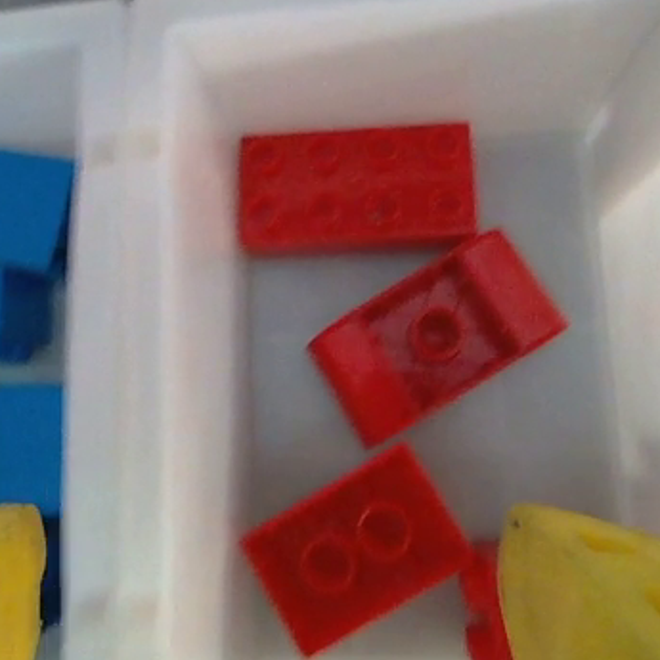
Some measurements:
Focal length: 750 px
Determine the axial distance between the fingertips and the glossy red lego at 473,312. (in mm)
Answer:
97 millimeters
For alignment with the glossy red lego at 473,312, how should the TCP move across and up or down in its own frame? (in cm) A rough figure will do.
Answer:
right by 5 centimeters, down by 2 centimeters
